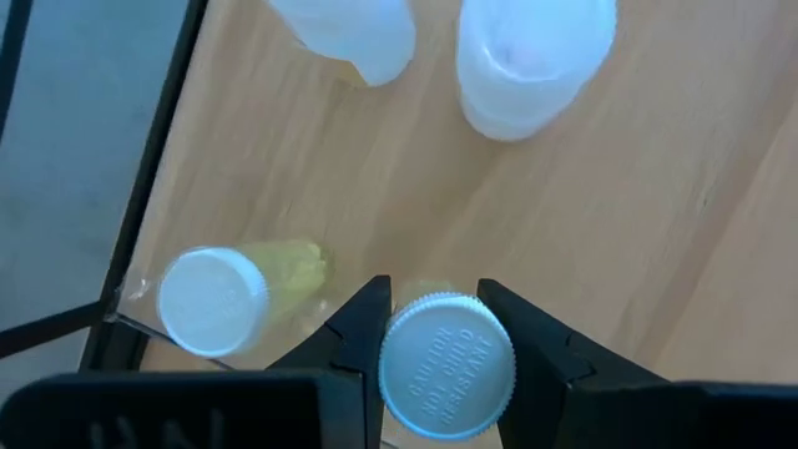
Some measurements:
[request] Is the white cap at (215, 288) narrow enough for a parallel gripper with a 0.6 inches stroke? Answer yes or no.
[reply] No.
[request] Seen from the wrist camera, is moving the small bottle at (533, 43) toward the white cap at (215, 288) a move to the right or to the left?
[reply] Left.
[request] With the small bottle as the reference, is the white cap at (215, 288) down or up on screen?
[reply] Down.
